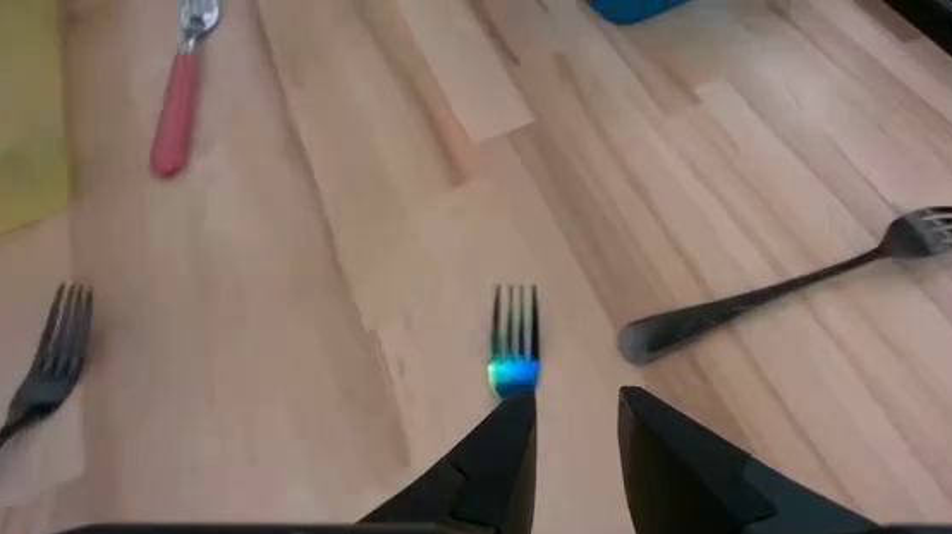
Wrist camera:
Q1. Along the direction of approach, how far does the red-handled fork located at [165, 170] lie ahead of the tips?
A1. 24.3 cm.

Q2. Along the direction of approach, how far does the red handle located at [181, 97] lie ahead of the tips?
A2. 28.6 cm.

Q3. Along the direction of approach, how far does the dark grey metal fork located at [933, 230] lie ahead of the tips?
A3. 17.3 cm.

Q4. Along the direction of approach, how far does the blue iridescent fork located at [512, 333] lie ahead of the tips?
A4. 15.4 cm.

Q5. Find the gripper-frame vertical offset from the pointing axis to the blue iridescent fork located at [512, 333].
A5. 4.9 cm down.

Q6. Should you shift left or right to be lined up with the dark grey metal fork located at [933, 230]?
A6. Right.

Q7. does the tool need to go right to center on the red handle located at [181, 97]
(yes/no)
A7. No.

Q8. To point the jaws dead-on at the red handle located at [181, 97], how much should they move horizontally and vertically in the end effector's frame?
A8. 23.6 cm left, 6.0 cm up.

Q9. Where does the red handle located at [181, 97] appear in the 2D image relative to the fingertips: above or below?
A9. Above.

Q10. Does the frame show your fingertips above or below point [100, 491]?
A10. Above.

